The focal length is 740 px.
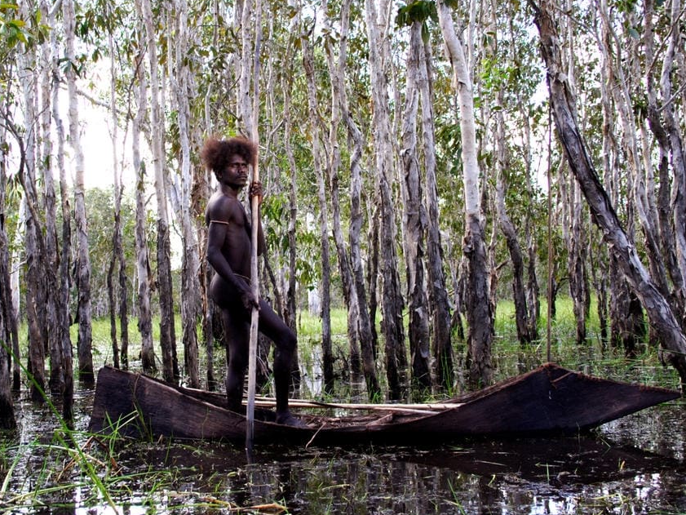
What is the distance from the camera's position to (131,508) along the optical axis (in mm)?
3567

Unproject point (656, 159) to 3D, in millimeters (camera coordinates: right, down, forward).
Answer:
(6674, -2093, 16124)

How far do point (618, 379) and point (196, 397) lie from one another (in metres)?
4.39

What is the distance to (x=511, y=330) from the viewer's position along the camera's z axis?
16464mm

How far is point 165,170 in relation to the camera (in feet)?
35.0

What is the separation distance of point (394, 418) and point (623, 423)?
167 centimetres

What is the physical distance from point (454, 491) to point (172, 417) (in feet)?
7.96

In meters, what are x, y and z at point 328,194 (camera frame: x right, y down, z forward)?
(-0.40, -1.69, 19.74)

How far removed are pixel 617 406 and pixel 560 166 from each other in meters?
9.06

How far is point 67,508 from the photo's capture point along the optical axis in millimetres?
3610

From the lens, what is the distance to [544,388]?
482 centimetres

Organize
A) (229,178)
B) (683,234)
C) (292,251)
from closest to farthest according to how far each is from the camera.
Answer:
(229,178), (683,234), (292,251)

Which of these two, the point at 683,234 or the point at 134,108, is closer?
the point at 683,234

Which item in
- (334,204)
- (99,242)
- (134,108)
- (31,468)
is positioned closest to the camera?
(31,468)

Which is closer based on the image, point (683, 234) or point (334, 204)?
point (683, 234)

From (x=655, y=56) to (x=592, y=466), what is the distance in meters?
4.71

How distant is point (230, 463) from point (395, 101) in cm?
954

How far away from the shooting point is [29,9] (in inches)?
338

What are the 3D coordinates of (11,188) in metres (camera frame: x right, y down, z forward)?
(-5.67, -1.17, 12.25)

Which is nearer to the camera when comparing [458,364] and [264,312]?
[264,312]

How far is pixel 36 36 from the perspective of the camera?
919 centimetres

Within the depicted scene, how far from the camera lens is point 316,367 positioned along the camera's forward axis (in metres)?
11.3

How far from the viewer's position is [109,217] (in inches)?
1394
